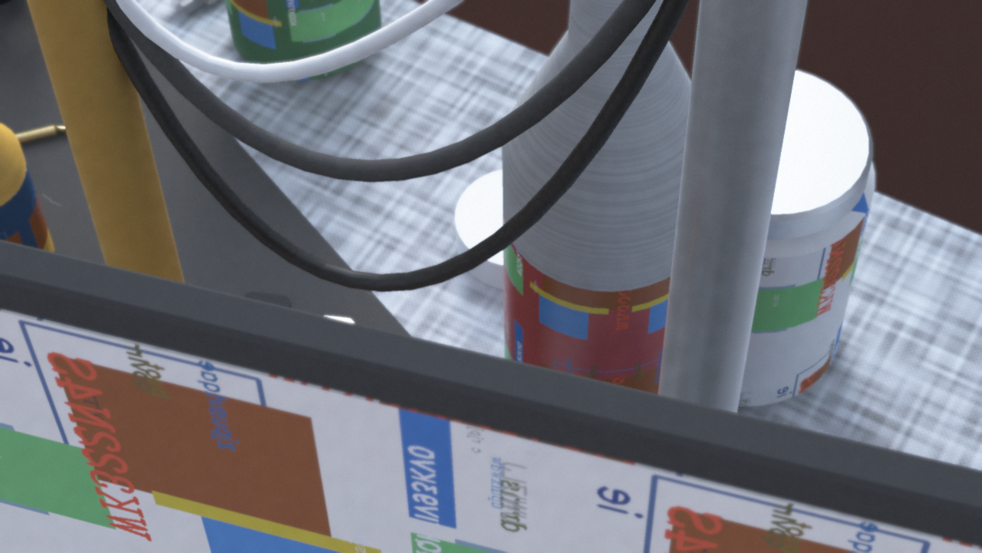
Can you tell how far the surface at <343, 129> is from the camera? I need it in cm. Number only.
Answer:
89.0
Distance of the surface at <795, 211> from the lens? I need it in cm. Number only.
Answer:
68.7
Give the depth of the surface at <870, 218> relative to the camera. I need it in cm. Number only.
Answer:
85.1
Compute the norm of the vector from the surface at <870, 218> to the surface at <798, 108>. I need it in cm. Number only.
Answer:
14.9
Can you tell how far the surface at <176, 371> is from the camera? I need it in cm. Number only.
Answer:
29.8
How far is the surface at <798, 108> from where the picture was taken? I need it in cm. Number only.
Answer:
71.9
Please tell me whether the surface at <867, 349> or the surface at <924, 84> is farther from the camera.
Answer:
surface at <924, 84>
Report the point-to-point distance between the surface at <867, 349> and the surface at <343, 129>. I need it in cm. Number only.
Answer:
27.5
